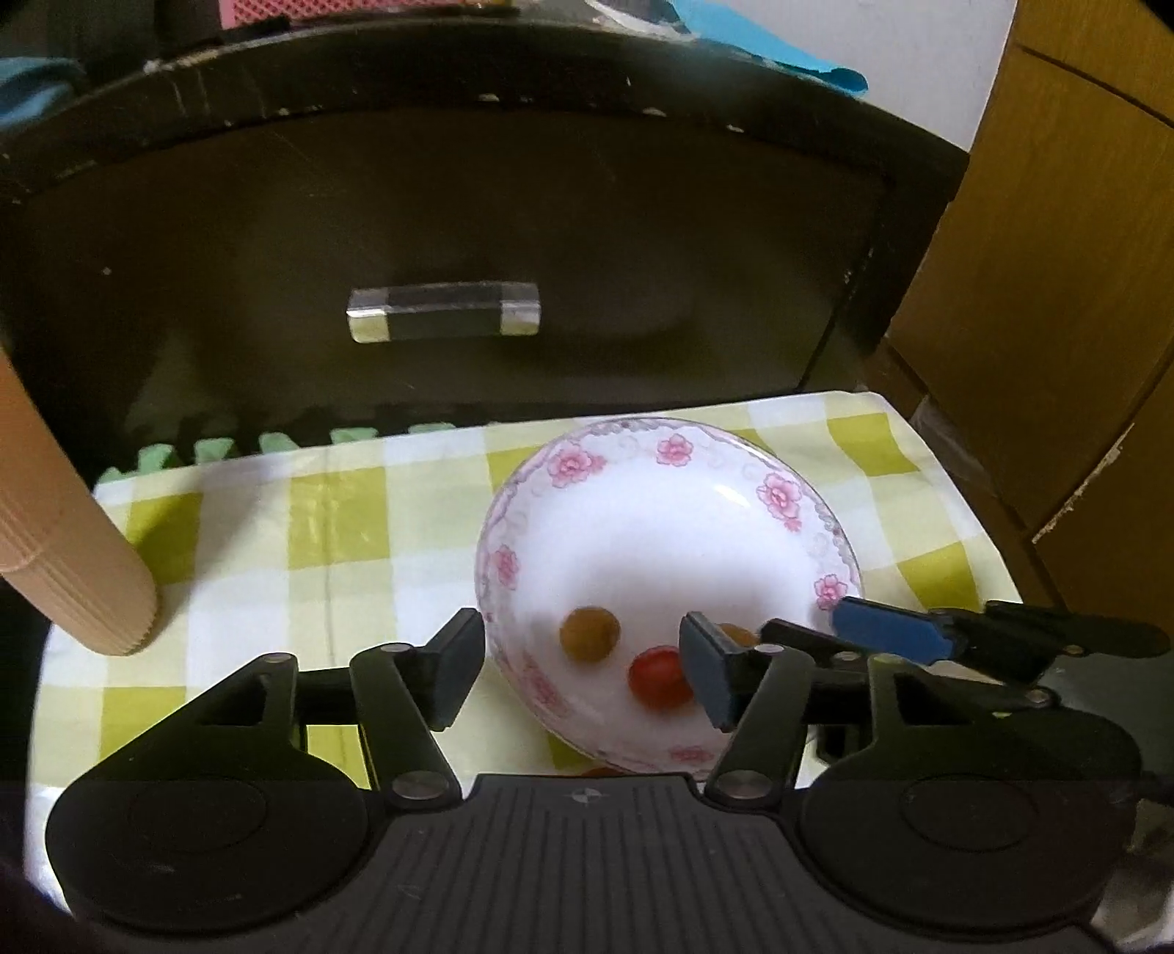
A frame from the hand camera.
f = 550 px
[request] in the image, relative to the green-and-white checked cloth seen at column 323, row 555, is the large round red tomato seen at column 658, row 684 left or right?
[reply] right
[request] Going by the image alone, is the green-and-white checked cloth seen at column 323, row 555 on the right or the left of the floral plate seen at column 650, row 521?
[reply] left
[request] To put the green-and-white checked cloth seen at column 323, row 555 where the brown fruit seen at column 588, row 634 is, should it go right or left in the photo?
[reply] right
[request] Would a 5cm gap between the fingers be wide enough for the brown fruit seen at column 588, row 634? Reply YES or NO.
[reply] YES
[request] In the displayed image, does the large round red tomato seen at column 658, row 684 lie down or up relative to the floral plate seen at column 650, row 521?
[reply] down
